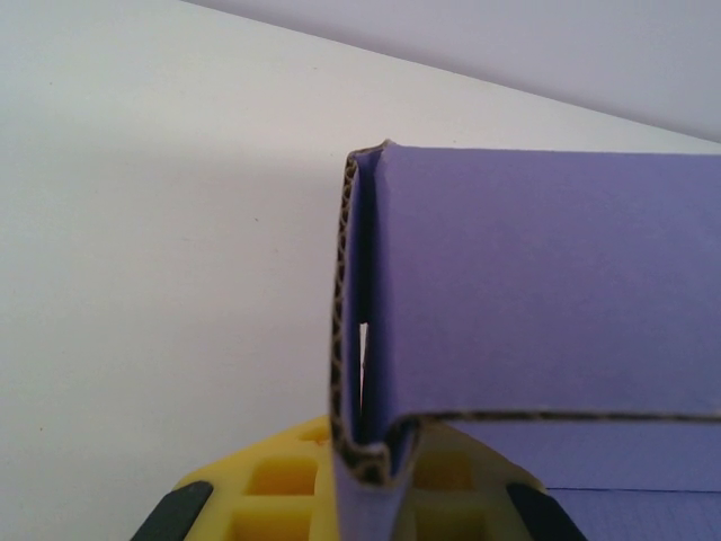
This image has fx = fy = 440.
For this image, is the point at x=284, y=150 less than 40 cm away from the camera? yes
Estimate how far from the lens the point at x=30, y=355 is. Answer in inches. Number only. 7.4
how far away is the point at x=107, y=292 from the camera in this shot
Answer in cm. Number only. 21.4
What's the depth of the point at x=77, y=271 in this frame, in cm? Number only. 21.5
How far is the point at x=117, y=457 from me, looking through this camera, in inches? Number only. 7.0
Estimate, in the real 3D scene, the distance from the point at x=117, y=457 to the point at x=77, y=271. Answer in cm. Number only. 9.3
